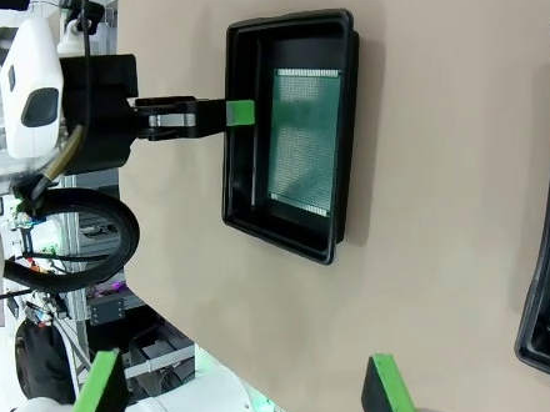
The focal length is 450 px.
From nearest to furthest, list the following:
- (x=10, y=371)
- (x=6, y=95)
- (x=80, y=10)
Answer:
(x=6, y=95), (x=80, y=10), (x=10, y=371)

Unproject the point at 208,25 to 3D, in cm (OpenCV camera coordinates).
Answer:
(-7.0, -19.9, 46.0)

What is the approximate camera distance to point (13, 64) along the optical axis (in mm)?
249

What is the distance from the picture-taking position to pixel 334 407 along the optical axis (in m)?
0.39

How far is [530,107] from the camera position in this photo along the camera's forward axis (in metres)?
0.23

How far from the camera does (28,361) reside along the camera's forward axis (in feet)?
5.05

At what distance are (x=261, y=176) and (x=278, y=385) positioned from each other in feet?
0.72

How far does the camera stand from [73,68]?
28.4 centimetres

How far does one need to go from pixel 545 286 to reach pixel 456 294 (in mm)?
79

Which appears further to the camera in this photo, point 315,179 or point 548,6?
point 315,179

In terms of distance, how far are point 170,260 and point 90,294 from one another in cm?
134.0

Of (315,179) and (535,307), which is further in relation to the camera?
(315,179)

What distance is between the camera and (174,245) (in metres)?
0.58

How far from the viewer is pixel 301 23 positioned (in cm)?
32.1

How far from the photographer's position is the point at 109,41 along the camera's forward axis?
1632 millimetres

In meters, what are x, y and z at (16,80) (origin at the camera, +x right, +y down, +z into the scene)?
(-0.161, -0.083, 0.242)

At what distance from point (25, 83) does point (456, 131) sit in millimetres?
273

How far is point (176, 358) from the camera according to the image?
2055mm

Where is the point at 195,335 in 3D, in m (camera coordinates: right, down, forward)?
(-0.104, 0.170, 0.566)

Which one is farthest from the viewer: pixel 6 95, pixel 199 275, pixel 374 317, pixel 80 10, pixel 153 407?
pixel 153 407

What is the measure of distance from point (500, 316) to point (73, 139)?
0.997ft

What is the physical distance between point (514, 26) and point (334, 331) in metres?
0.28
